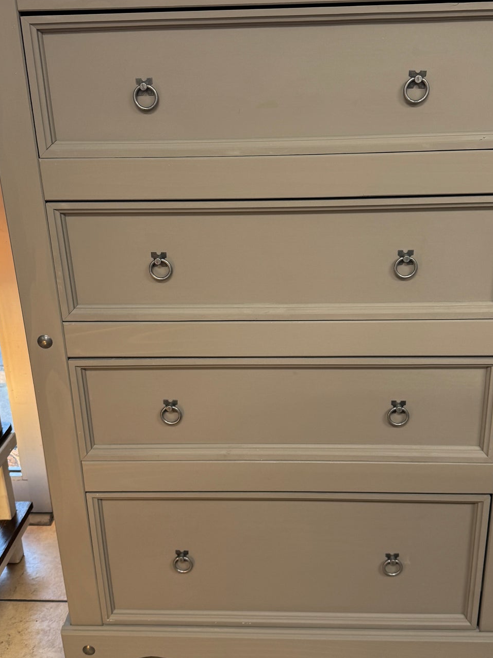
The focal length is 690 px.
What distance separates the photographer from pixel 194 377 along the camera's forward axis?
1.22 metres

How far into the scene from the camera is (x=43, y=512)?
1925 millimetres

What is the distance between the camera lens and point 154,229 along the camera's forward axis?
1.12 metres

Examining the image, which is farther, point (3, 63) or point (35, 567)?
point (35, 567)

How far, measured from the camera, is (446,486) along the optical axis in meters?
1.25

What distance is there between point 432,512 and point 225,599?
17.8 inches

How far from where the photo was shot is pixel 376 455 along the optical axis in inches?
48.8

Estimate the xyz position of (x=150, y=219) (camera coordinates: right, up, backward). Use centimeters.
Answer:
(-16, 18, -112)

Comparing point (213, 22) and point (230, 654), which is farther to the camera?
point (230, 654)

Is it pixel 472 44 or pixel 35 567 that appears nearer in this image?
pixel 472 44

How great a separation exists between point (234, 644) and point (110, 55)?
1.13 meters

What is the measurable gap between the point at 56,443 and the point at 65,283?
311 millimetres

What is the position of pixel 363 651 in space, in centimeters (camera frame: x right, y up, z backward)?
(23, -64, -139)

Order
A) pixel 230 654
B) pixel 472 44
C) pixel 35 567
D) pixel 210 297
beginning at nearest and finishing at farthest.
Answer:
1. pixel 472 44
2. pixel 210 297
3. pixel 230 654
4. pixel 35 567

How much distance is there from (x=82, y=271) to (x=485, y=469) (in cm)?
79

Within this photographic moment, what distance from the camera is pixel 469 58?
3.26 ft

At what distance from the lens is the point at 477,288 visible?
112 centimetres

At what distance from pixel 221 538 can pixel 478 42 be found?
0.98 m

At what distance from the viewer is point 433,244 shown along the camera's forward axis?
3.60ft

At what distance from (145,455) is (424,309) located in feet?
1.86

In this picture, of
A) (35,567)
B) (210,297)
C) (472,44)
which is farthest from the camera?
(35,567)

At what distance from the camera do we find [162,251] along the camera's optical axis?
1.14 metres

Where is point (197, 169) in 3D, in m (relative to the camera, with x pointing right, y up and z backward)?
(-0.08, 0.25, -1.07)
